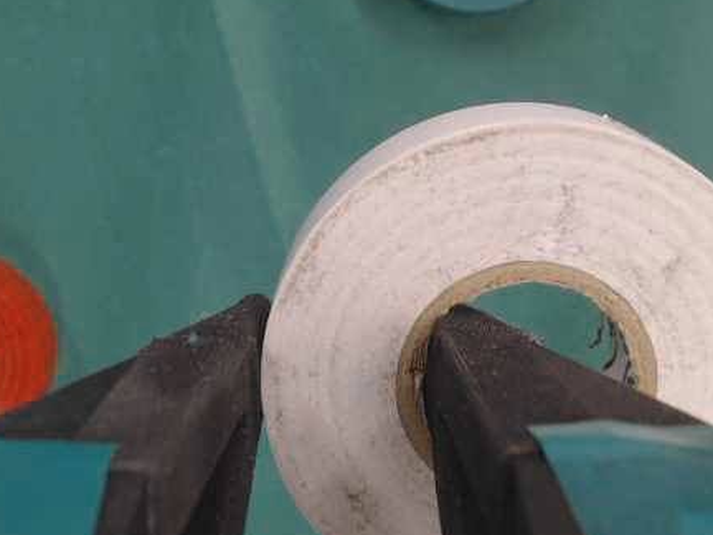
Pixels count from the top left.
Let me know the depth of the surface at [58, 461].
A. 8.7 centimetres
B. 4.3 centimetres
A
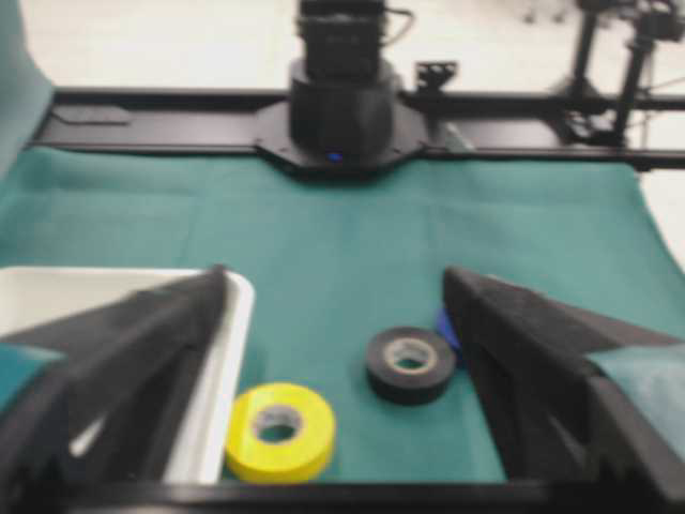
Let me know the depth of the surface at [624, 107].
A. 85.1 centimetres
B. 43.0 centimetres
A
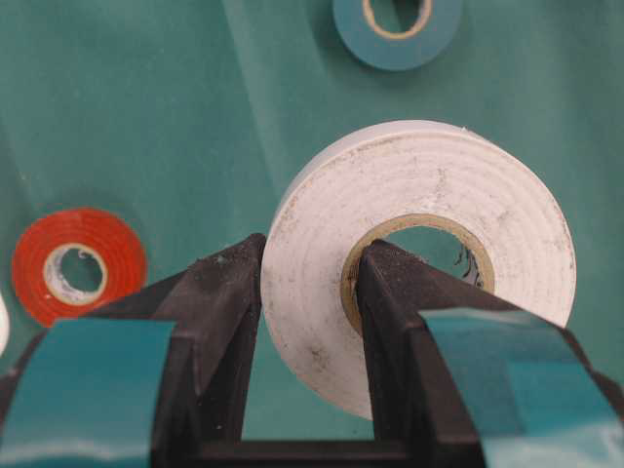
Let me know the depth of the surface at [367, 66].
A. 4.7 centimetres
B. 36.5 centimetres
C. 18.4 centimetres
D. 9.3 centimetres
B
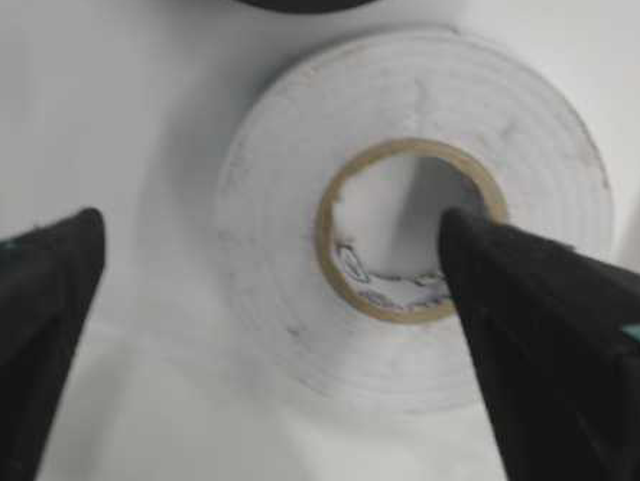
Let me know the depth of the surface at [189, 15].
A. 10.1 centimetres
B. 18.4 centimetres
B
